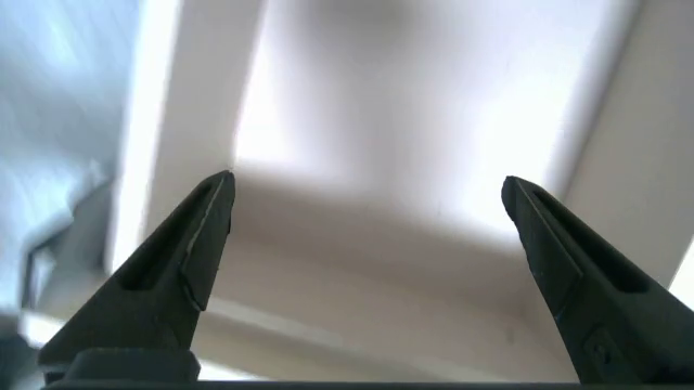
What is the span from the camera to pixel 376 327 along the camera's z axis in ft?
0.904

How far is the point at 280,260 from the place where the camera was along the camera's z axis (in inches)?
13.70

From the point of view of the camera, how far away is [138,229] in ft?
0.768

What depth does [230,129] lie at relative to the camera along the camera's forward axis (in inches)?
13.01

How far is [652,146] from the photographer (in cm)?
25.2

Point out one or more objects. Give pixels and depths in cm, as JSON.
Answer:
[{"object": "drawer floor", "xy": [435, 108], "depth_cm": 33.7}]

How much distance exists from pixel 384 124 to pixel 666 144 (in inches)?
8.32

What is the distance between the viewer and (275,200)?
0.359m

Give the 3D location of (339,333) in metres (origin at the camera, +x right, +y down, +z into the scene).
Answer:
(-0.004, 0.099, 0.254)

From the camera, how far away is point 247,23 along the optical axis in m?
0.299

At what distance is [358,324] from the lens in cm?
27.4

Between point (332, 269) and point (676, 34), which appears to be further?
point (332, 269)

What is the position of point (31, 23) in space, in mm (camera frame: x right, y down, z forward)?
(-641, -352, 723)

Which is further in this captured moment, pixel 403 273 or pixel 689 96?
pixel 403 273

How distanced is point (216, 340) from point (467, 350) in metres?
0.184

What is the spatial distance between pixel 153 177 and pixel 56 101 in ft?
2.408

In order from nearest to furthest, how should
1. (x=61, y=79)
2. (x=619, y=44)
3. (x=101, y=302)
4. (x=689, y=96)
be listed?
(x=101, y=302)
(x=689, y=96)
(x=619, y=44)
(x=61, y=79)

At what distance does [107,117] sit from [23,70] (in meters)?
0.201
